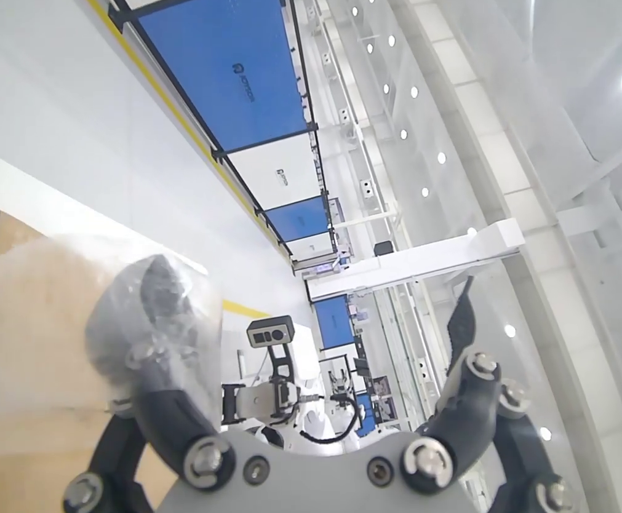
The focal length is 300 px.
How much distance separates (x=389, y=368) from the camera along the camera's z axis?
283.49 inches

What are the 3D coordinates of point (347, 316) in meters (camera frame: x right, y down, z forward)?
(0.835, 1.343, 6.554)

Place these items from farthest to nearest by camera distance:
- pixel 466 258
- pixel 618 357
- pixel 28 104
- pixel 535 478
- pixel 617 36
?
pixel 466 258 → pixel 618 357 → pixel 617 36 → pixel 28 104 → pixel 535 478

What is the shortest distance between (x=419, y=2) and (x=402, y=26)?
69.6 cm

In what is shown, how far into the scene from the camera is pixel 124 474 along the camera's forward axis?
7.0 centimetres

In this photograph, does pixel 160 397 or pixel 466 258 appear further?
pixel 466 258

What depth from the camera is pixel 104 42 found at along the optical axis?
167.0 cm

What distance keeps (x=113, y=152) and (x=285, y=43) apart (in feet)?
5.01

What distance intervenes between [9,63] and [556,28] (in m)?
5.92

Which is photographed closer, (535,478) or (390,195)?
(535,478)

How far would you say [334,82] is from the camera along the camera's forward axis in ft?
23.27

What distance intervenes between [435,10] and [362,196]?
3963 mm

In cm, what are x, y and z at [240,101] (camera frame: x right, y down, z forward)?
(-63.2, -138.8, 263.2)

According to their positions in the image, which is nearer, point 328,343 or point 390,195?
point 328,343

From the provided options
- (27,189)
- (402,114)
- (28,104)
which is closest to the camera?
(27,189)

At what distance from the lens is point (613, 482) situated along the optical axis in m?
3.70

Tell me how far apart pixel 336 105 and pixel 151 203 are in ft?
20.80

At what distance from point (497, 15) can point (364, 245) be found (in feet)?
15.96

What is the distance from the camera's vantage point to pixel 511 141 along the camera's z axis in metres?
5.00

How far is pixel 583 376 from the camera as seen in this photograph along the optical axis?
13.577 ft

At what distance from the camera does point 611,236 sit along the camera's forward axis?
13.269 feet

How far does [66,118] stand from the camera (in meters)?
1.30

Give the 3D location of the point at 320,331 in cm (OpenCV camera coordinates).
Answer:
(21.6, 169.1, 656.2)
